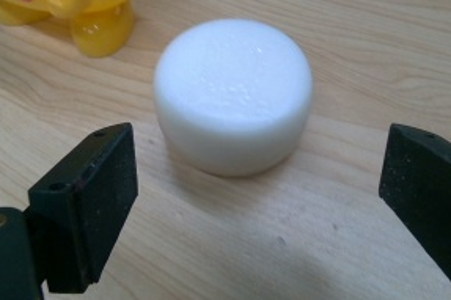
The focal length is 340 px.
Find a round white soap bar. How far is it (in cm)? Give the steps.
Location: (231, 74)
Endpoints: (233, 19), (233, 175)
Size in the image = 175 - 19 = 156 px
True size ≈ 6.6 cm
Depth = focal length · true size / size in the image = 340 · 6.6 / 156 = 14.4 cm
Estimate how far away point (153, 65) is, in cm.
18.4
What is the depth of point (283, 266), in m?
0.129
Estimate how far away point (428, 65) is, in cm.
18.7
